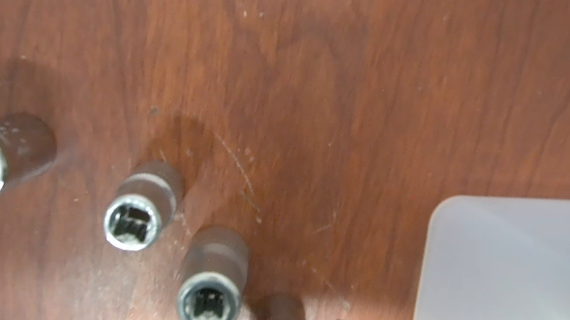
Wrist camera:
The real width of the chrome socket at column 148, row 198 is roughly 1.4 cm.
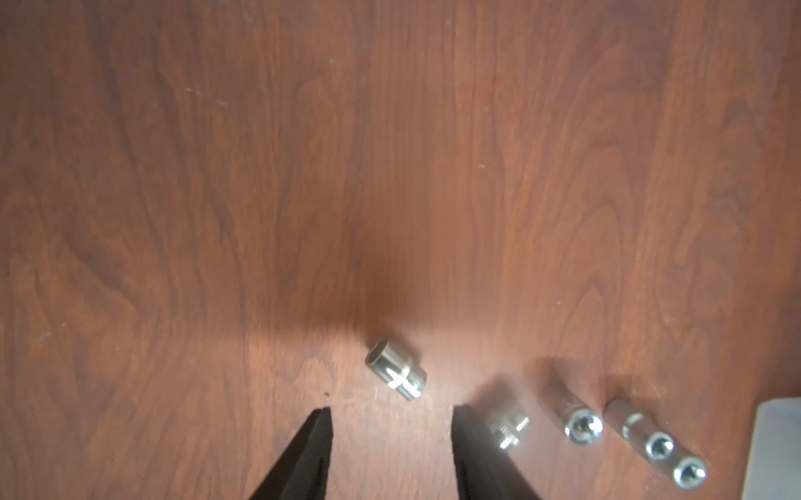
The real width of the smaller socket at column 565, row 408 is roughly 1.5 cm.
